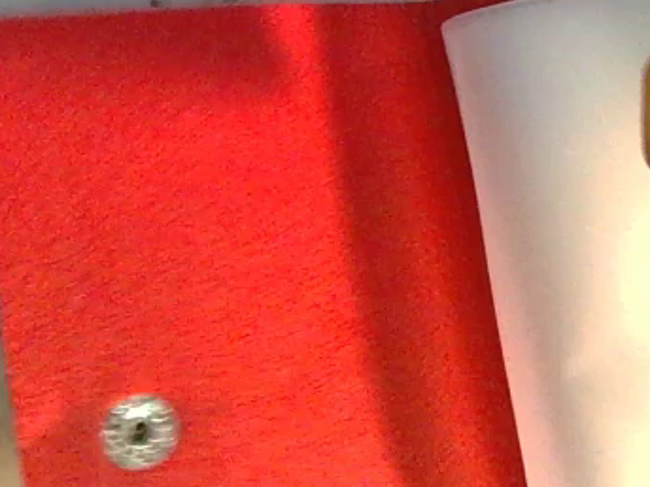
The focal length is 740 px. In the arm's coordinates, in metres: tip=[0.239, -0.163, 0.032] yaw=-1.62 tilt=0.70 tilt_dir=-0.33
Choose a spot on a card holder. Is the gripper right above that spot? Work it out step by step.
Card holder: pixel (206, 251)
Where the gripper would land: (305, 385)
Error right in the image ~ -0.016 m
Error up in the image ~ 0.019 m
Image right, in the arm's axes = (cos(yaw), sin(yaw)) = (cos(-1.62), sin(-1.62)) = (-0.049, -0.999)
Image up, in the arm's axes = (-sin(yaw), cos(yaw)) = (0.999, -0.049)
Move = error right * image right + error up * image up = -0.016 * (-0.049, -0.999) + 0.019 * (0.999, -0.049) = (0.020, 0.015) m
Target = tip + move = (0.239, -0.163) + (0.020, 0.015) = (0.259, -0.148) m
Distance to move = sqrt(0.020**2 + 0.015**2) = 0.025 m
Lined up (within 0.02 m)? 0.025 >= 0.02, so no
